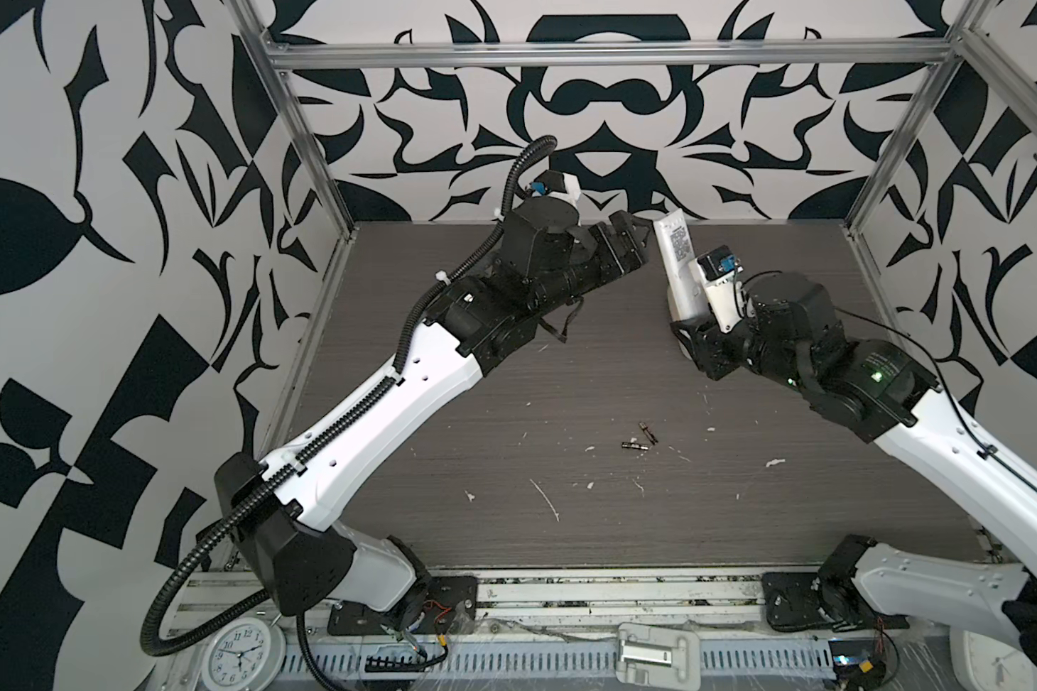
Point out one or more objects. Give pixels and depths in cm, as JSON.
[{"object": "small circuit board green LED", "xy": [854, 662], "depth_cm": 72.0}, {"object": "square white clock", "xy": [994, 671], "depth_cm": 67.6}, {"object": "white slotted cable duct", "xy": [341, 661], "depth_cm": 71.2}, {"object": "white bracket plate", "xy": [647, 655], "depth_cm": 70.4}]
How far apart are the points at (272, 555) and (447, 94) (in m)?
0.850
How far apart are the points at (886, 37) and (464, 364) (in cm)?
94.4
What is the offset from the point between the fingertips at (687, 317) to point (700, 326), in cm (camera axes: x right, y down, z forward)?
-0.3, 0.3, -9.1
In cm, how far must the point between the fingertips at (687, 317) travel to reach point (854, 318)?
20.0
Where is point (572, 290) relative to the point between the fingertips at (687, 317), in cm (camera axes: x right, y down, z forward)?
-15.1, -4.0, -14.3
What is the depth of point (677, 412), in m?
0.942
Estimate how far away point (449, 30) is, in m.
0.936
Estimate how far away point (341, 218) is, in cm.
123.2
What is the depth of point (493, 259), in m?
0.521
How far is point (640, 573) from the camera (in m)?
0.780
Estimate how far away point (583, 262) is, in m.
0.586
